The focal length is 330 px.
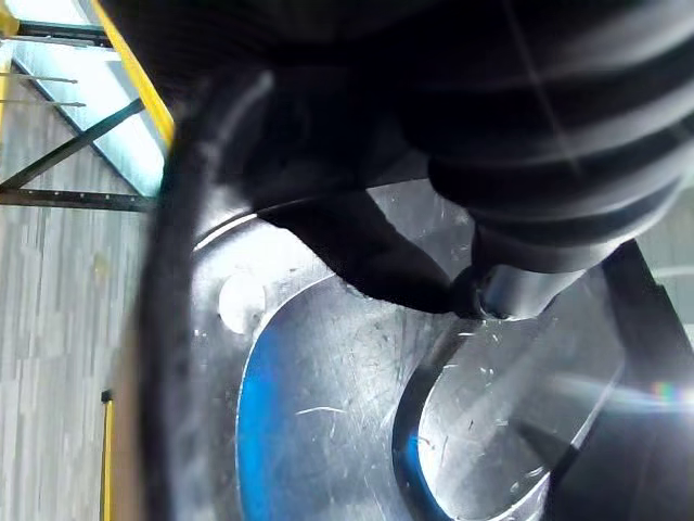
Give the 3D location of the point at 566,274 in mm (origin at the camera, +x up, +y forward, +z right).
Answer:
(-1, 79, 51)

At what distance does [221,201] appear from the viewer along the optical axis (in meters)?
0.085

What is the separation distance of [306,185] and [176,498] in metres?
0.077

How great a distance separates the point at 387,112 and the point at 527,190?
3.4cm

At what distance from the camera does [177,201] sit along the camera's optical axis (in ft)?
0.258

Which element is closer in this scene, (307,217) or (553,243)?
(553,243)

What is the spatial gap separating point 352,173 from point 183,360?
0.216ft

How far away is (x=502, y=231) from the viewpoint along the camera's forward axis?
0.233ft

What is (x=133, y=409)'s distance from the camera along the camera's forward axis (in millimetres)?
65

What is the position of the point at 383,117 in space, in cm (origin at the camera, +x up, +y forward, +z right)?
(3.5, 7.5, 0.7)

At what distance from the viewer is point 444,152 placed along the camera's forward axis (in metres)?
0.062

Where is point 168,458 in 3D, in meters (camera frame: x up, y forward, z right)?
(-0.037, 0.064, -0.036)

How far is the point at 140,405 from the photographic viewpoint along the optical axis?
6.5cm

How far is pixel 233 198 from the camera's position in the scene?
87 millimetres

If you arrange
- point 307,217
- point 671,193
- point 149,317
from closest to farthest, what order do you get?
point 671,193 < point 149,317 < point 307,217

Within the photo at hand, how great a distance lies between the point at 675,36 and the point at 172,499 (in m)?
0.116

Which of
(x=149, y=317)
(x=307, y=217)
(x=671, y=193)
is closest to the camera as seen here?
(x=671, y=193)

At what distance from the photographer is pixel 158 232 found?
0.256 ft

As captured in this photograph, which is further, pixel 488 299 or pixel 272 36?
pixel 488 299

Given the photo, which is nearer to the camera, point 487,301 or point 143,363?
point 143,363

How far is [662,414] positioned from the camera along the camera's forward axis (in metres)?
0.172
